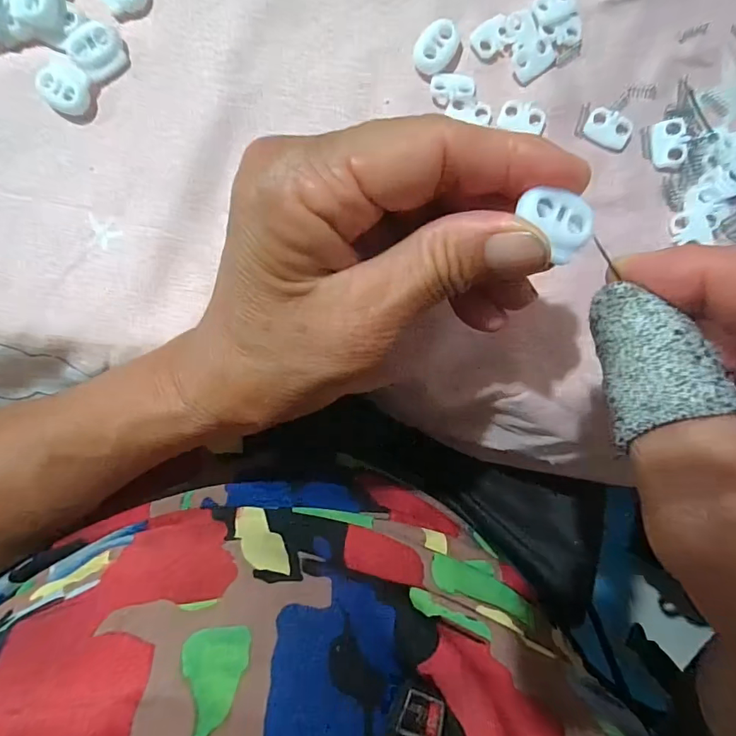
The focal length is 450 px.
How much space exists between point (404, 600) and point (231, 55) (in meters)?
0.23

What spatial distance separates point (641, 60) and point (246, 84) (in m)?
0.17

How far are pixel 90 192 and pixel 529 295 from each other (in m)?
0.19

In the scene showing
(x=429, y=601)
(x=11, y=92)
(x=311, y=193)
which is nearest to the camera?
(x=311, y=193)

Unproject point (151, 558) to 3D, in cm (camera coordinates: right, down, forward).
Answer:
(-7.5, 6.6, 15.6)

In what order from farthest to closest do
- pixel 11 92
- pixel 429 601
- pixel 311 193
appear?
pixel 11 92
pixel 429 601
pixel 311 193

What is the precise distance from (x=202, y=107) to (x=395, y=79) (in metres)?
0.08

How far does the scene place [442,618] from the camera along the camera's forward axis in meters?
0.17

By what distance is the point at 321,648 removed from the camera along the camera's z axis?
0.445 feet

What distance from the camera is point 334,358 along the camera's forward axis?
12.6 centimetres

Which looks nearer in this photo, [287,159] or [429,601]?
[287,159]

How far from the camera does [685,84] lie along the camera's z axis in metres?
0.18

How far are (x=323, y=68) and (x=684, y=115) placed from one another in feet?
0.50

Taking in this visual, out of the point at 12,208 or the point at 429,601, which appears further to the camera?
the point at 12,208

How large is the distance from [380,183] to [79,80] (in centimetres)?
16.0

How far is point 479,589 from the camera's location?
0.20 m

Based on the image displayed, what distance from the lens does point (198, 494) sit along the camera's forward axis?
0.20 metres

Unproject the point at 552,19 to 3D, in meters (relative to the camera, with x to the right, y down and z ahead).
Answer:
(0.076, -0.143, 0.183)

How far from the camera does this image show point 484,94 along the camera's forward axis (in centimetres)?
18.7

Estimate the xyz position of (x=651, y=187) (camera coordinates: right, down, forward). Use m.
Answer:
(0.118, -0.076, 0.188)

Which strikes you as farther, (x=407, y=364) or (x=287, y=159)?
(x=407, y=364)

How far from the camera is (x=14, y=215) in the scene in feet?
0.64

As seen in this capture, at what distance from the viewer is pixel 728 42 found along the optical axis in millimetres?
184
